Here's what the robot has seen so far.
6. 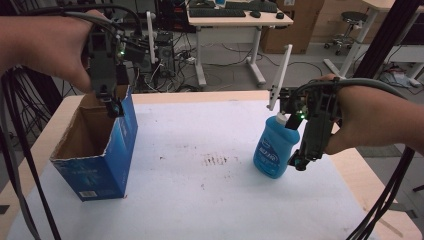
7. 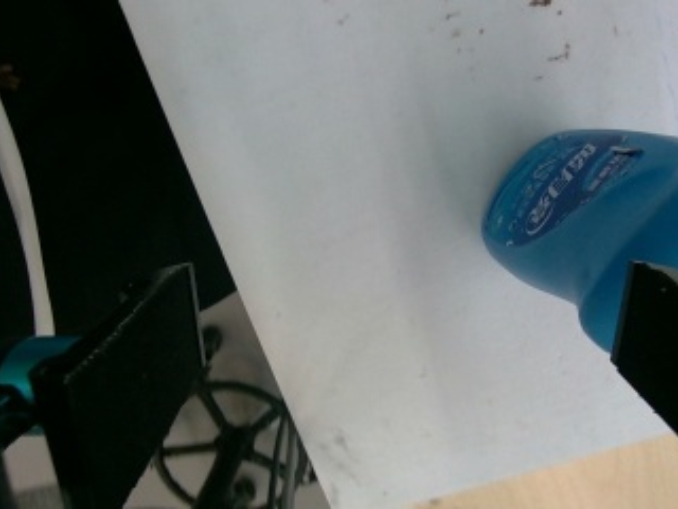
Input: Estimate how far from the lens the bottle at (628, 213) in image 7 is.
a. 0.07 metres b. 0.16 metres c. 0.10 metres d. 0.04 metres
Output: b. 0.16 metres
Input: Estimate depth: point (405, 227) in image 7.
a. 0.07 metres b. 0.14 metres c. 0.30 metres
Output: c. 0.30 metres
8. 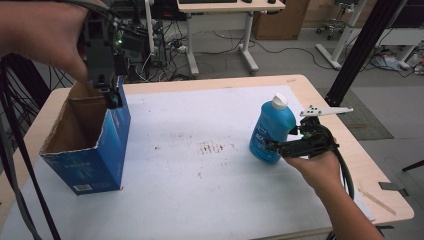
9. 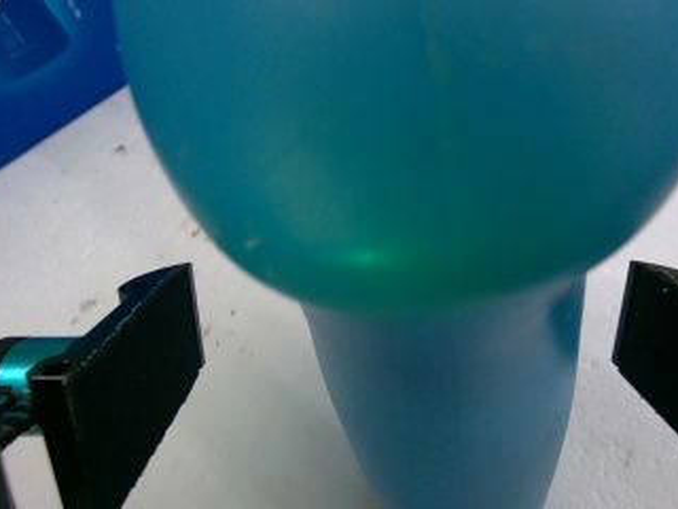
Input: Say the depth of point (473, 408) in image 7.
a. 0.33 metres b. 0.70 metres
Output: a. 0.33 metres
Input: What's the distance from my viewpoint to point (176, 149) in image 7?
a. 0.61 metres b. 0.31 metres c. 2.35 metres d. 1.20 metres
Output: b. 0.31 metres
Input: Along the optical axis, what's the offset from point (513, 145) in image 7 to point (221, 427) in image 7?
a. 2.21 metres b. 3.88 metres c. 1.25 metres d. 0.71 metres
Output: d. 0.71 metres
